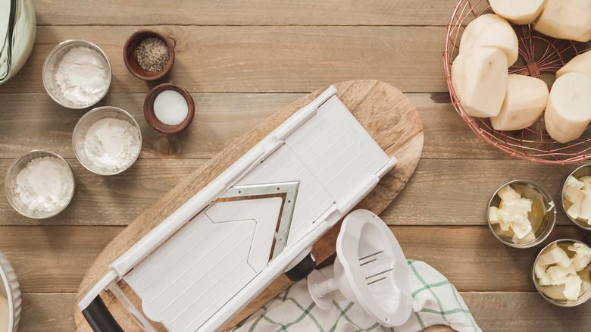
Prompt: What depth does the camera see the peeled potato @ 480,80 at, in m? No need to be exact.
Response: 0.68 m

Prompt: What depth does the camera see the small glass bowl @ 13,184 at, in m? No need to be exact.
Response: 0.71 m

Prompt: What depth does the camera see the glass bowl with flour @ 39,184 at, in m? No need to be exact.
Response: 0.72 m

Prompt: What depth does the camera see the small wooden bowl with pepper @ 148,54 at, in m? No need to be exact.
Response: 0.72 m

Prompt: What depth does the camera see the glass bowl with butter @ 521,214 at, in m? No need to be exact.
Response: 0.72 m

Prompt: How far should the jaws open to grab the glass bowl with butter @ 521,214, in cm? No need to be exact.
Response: 9 cm

